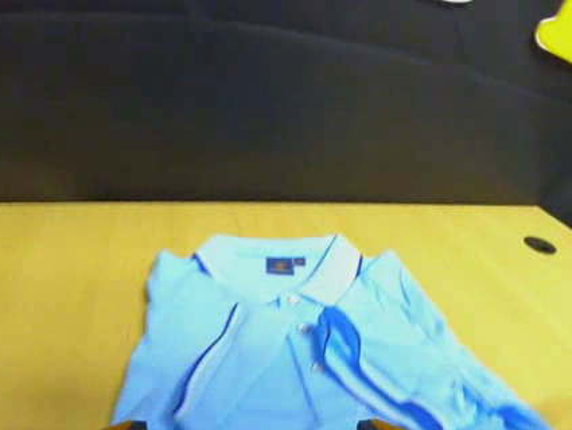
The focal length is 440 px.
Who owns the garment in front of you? Can't tell from the photo.
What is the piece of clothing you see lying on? A yellowish wooden-looking table.
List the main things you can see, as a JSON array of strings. ["light blue polo shirt", "yellowish tabletop", "black backdrop", "yellow and white object at the upper right"]
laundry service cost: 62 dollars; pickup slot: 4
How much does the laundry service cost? 62 dollars
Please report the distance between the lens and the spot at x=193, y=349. around 29.0cm
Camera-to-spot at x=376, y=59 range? around 43.0cm
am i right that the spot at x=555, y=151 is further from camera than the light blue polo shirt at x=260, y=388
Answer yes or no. yes
